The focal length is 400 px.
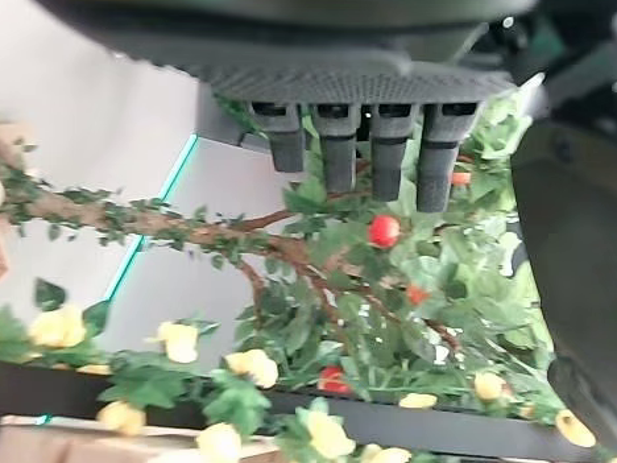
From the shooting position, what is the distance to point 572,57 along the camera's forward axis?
0.188 feet

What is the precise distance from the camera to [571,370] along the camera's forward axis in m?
0.089

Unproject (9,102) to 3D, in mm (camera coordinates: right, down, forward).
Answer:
(-859, -376, 1274)

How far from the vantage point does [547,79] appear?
0.062 meters

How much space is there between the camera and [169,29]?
0.058 meters

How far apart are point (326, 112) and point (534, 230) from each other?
0.070m

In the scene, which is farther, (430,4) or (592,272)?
(592,272)

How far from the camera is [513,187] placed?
0.087m

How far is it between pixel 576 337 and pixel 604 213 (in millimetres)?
32

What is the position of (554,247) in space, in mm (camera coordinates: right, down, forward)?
(53, 3, 82)

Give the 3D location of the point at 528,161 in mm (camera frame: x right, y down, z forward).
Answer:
(46, -15, 79)

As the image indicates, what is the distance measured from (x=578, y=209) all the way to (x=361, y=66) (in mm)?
50

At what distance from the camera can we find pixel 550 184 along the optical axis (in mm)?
76

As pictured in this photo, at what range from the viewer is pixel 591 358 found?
0.270 feet

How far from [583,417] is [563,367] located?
0.013m

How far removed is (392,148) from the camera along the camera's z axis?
0.138 meters

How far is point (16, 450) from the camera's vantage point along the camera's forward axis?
0.294m

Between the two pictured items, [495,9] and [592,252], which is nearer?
[495,9]

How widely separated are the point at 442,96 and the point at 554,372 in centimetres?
7.4

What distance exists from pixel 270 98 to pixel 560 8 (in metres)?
0.053
